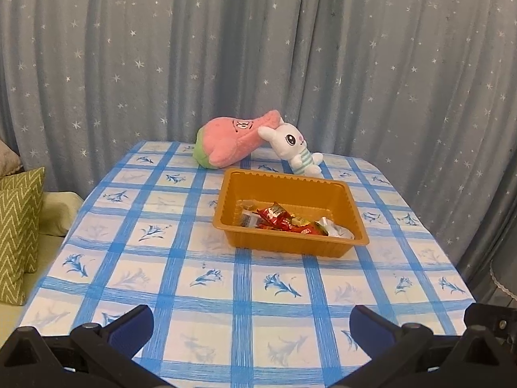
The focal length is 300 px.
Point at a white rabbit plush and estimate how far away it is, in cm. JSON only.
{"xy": [285, 138], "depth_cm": 71.2}
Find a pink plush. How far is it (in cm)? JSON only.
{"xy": [225, 140], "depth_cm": 71.9}
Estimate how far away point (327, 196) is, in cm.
65.3
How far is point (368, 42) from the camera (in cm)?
79.4
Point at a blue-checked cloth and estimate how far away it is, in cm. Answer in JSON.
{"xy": [243, 318], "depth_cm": 41.8}
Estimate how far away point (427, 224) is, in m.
1.268
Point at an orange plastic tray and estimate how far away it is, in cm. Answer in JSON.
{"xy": [312, 198], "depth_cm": 65.6}
